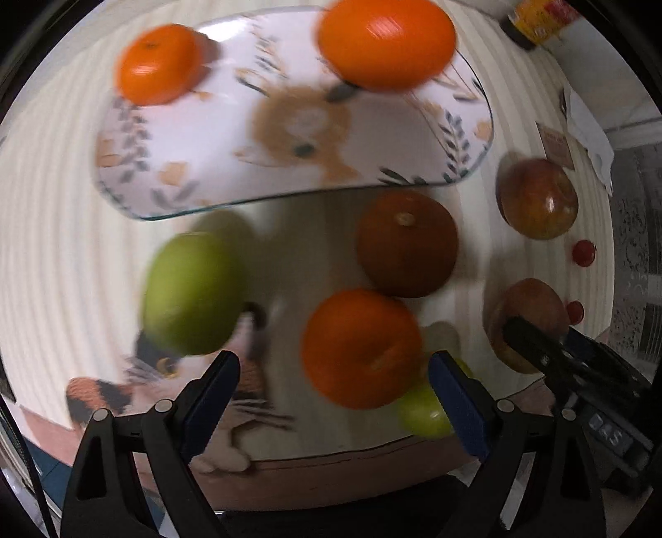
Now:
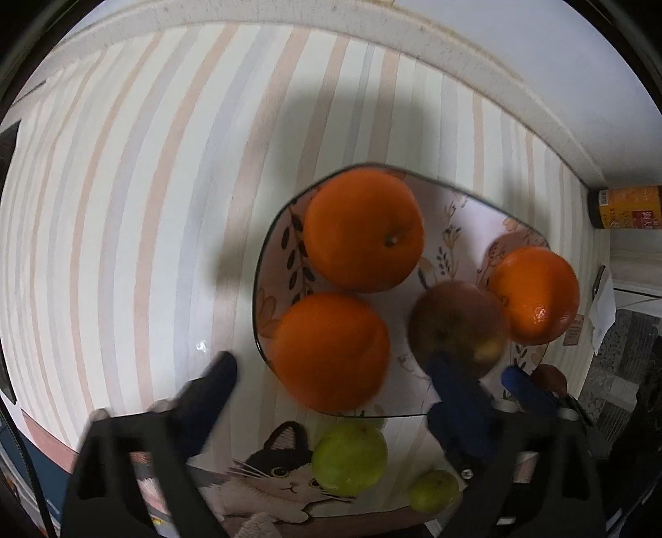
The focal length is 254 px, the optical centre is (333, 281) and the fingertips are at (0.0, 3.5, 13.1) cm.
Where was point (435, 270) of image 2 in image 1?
[258, 72]
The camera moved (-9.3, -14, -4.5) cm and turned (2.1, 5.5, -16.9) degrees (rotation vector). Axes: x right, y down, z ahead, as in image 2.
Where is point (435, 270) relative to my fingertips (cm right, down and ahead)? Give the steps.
In image 1: (258, 72)
Lens distortion: too large to triangulate
Depth ≈ 16.9 cm
Right of the camera ≈ 7.2 cm
Down from the camera ≈ -0.7 cm
Offset = (right, down, depth) − fingertips = (7.2, -0.7, 16.9) − (0.0, 3.5, 13.1) = (7.2, -4.2, 3.8) cm
Is that point where the fingertips would close? no
